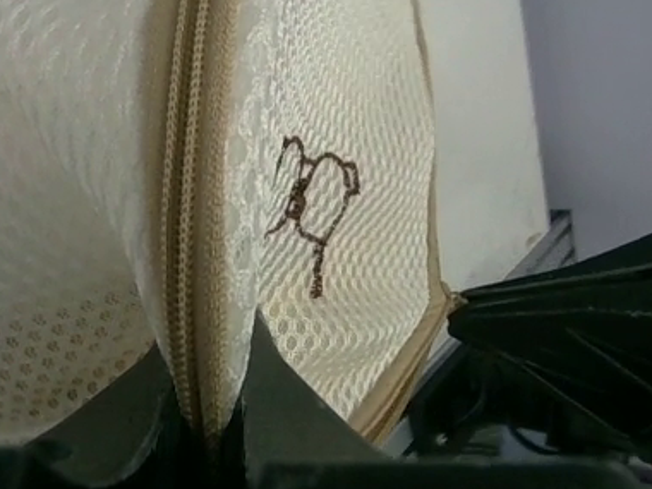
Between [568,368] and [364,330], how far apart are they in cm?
10.7

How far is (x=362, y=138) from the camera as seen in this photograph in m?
0.173

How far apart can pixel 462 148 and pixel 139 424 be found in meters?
0.529

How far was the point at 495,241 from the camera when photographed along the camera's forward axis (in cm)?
64.0

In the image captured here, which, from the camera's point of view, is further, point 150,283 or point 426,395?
point 426,395

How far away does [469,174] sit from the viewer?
1.941 ft

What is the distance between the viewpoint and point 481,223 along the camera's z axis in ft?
2.015

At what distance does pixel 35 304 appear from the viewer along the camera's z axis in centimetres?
13.3

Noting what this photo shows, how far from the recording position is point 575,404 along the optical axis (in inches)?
10.19

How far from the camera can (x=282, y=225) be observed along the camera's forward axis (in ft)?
0.489

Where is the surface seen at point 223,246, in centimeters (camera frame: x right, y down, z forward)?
(-1.4, 0.0, 9.2)

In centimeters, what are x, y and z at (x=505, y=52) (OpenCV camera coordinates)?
(17.3, -18.7, 65.2)

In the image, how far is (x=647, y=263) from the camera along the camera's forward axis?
0.238 m

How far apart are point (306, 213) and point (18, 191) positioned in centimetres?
6.3

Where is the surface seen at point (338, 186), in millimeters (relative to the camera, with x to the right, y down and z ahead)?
(3, -15, 166)

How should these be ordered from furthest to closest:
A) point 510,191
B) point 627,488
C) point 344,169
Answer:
point 510,191
point 344,169
point 627,488

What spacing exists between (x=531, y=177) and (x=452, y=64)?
0.668ft

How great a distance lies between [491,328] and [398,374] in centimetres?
5.6

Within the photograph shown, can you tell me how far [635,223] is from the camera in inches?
30.06

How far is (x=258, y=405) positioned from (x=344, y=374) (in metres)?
0.093

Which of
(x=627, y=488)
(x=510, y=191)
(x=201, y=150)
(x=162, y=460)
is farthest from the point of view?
(x=510, y=191)

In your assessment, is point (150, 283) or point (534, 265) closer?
point (150, 283)

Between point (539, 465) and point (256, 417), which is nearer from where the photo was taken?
point (539, 465)
